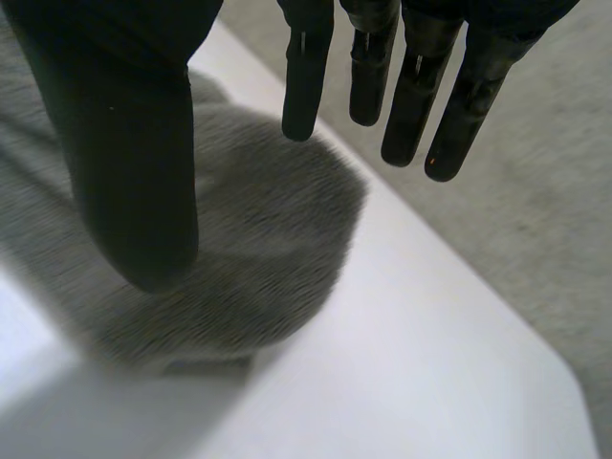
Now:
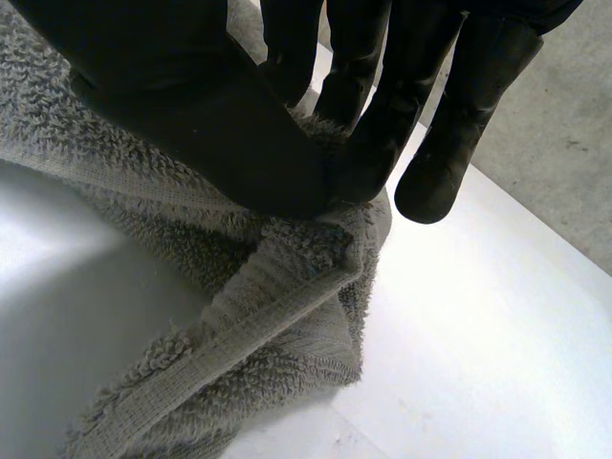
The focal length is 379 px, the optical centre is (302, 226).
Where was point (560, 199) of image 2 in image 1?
[511, 274]
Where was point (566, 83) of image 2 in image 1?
[519, 176]
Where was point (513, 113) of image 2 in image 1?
[474, 195]
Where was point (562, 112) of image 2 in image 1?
[515, 200]
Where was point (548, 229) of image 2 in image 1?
[498, 300]
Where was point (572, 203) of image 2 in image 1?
[521, 279]
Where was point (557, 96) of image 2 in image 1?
[512, 185]
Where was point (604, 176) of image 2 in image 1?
[549, 260]
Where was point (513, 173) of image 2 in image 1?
[471, 246]
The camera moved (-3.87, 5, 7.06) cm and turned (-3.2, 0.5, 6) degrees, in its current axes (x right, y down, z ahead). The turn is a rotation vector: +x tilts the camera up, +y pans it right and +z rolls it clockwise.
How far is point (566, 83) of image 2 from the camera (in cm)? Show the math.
In image 1: (519, 176)
Lens distortion: small
With the camera's turn undone = (519, 176) rotated by (3.2, -0.5, -6) degrees = (509, 132)
Disparity in x = 509 - 566 = -57 px
Pixels from centre = 509 - 302 = 207 px
Depth = (focal length * move right - pixels from centre * move ahead) / disparity = (379 * (-3.87) - 207 * 7.06) / (-57) = (-1466.73 - 1461.42) / (-57) = -2928.15 / (-57) = 51.4 cm
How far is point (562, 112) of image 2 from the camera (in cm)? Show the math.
In image 1: (515, 200)
Lens distortion: small
With the camera's turn undone = (515, 200) rotated by (3.2, -0.5, -6) degrees = (507, 157)
Disparity in x = 507 - 562 = -55 px
Pixels from centre = 507 - 302 = 205 px
Depth = (focal length * move right - pixels from centre * move ahead) / disparity = (379 * (-3.87) - 205 * 7.06) / (-55) = (-1466.73 - 1447.3) / (-55) = -2914.03 / (-55) = 53.0 cm
